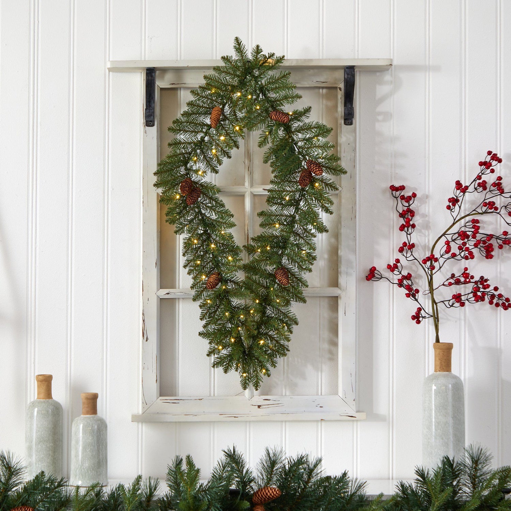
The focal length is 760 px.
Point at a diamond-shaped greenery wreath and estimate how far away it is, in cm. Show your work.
Location: (285, 221)
Edges: (236, 37), (247, 385)
Apparent size = sqrt((247 - 236)**2 + (385 - 37)**2) = 348 px
True size ~ 87.4 cm
Depth = focal length * true size / apparent size = 760 * 87.4 / 348 = 190.9 cm
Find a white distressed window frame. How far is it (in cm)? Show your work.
Location: (346, 263)
Edges: (246, 419), (287, 61)
Apparent size = sqrt((287 - 246)**2 + (419 - 61)**2) = 360 px
True size ~ 94.6 cm
Depth = focal length * true size / apparent size = 760 * 94.6 / 360 = 199.7 cm
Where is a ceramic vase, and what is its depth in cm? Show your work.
Location: (442, 411)
Edges: (435, 466), (444, 342)
Apparent size = sqrt((444 - 435)**2 + (466 - 342)**2) = 124 px
True size ~ 30.7 cm
Depth = focal length * true size / apparent size = 760 * 30.7 / 124 = 188.2 cm
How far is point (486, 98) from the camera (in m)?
2.031
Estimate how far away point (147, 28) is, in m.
2.018
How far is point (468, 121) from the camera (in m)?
2.030
